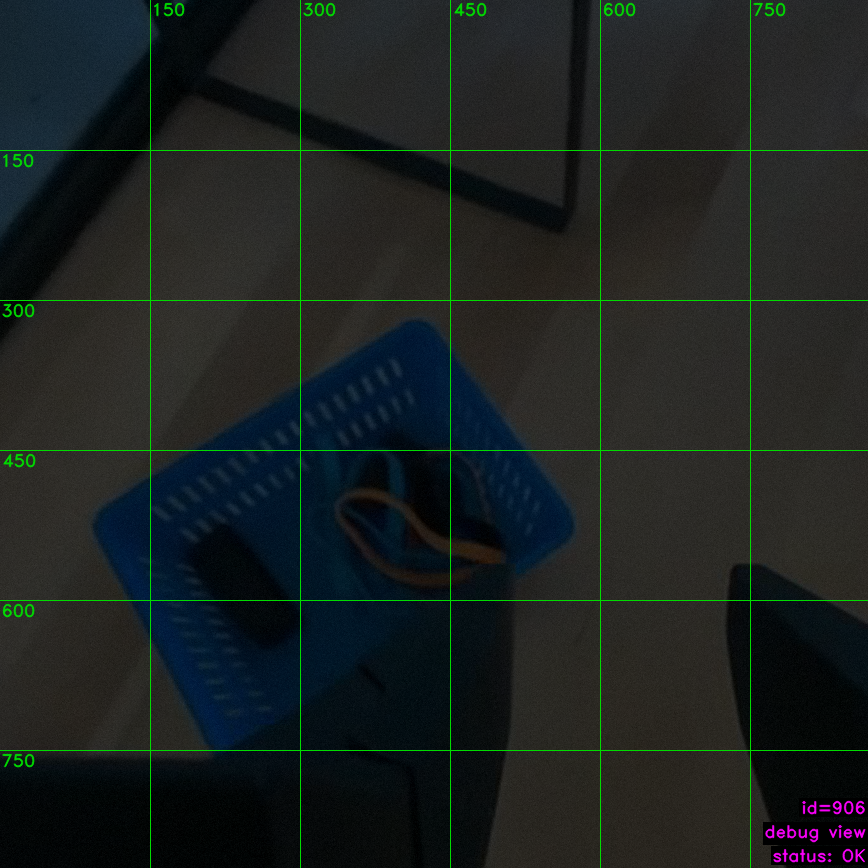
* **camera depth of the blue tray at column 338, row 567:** 33.9 cm.
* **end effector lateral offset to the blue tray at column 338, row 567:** Left: 9.6 cm.
